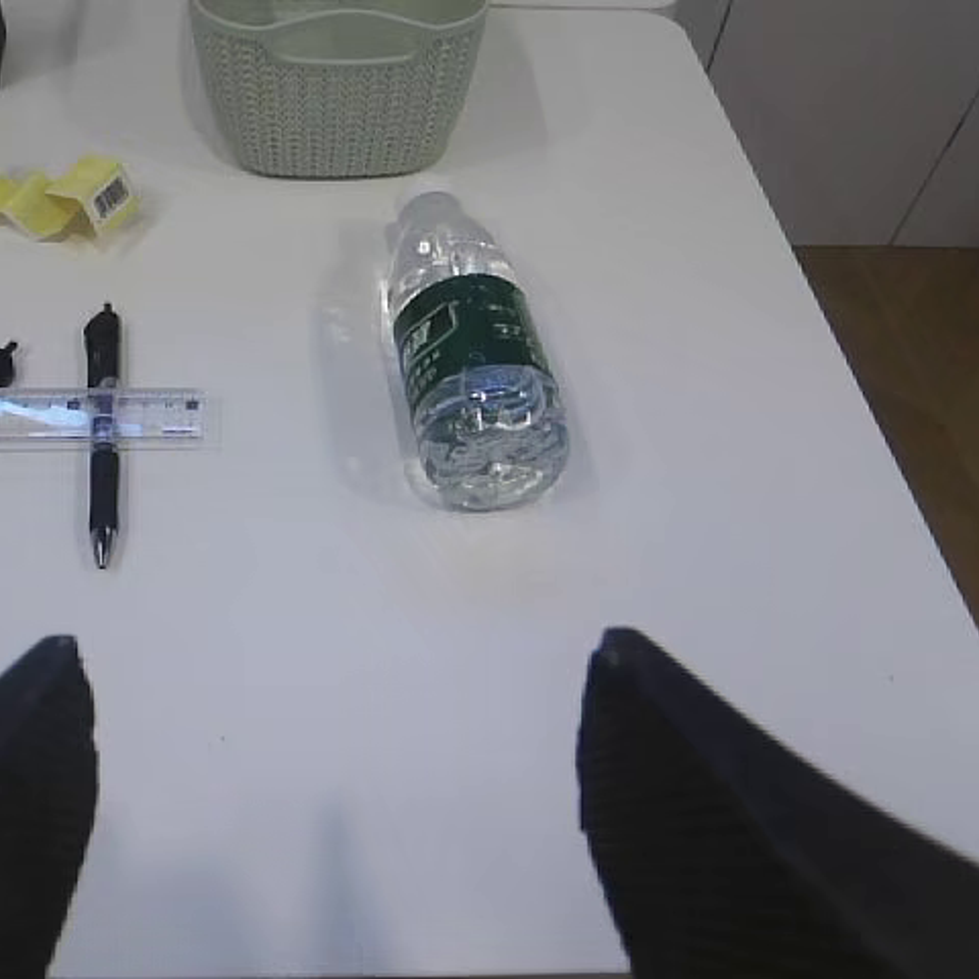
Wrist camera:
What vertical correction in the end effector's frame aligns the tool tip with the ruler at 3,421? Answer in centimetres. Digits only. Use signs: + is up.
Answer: -9.3
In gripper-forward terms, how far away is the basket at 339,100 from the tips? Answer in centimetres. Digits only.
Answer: 43.3
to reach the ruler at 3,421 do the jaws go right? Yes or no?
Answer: no
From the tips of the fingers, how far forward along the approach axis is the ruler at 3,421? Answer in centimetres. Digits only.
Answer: 30.1
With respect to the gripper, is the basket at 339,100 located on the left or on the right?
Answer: right
